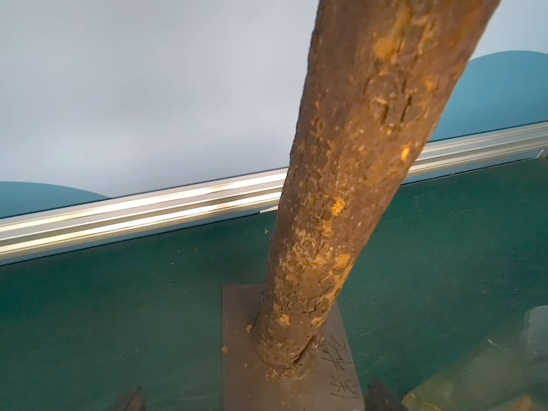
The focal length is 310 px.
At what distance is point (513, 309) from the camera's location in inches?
15.71

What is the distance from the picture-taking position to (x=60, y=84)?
10.91 inches

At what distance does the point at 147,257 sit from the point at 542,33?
594 millimetres

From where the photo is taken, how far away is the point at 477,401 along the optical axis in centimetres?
19.5

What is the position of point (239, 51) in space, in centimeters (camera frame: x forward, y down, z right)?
(31.7, -14.6, -3.7)

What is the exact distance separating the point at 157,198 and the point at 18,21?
0.189m

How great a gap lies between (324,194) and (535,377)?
0.141m

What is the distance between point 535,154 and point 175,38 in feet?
2.185

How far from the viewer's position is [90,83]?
28.5 centimetres

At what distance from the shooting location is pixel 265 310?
0.836 ft

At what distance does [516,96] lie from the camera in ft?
1.661

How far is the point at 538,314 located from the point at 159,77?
34.3cm

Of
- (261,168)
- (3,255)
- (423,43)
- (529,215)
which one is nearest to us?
(423,43)

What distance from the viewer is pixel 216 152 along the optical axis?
0.392m

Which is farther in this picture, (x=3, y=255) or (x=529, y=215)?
(x=529, y=215)

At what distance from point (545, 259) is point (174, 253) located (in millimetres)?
518

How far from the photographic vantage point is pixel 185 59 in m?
0.303

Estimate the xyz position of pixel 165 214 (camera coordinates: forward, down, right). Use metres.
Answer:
(0.354, 0.011, -0.130)

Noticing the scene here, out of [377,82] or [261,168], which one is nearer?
[377,82]

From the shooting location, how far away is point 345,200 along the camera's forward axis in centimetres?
13.7

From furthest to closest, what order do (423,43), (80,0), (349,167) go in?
(80,0) > (349,167) > (423,43)

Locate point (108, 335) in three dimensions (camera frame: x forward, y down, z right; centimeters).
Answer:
(32.4, 13.5, -18.4)

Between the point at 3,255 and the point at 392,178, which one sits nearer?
the point at 392,178
